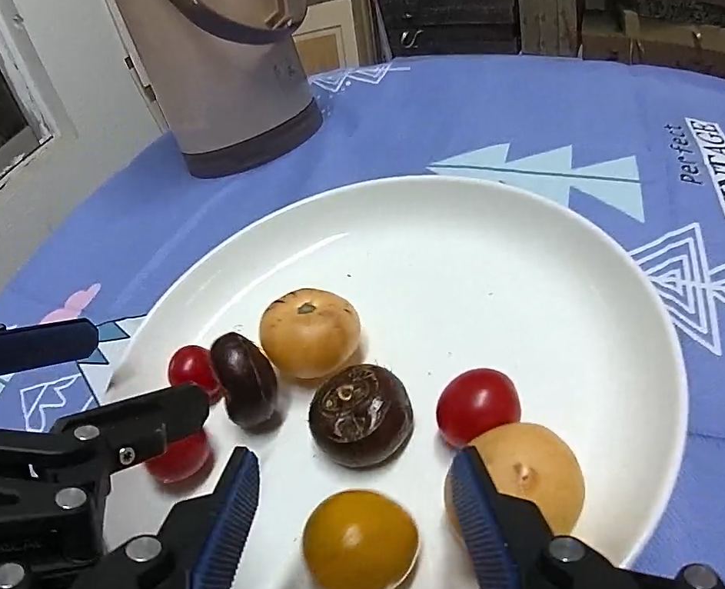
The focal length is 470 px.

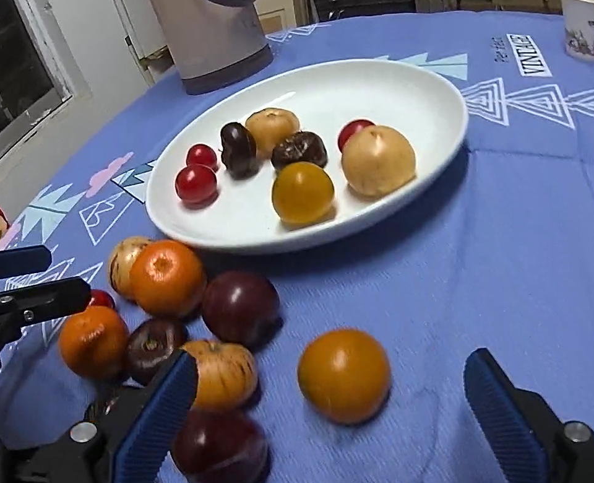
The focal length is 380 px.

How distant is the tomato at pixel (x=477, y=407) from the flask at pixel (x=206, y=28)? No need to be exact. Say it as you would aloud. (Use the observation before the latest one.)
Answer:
fourteen inches
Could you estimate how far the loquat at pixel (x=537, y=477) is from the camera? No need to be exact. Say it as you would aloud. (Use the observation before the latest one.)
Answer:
five inches
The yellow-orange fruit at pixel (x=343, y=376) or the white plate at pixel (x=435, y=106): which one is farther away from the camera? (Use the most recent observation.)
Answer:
the white plate
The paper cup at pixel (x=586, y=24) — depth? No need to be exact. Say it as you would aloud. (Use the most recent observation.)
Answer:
twelve inches
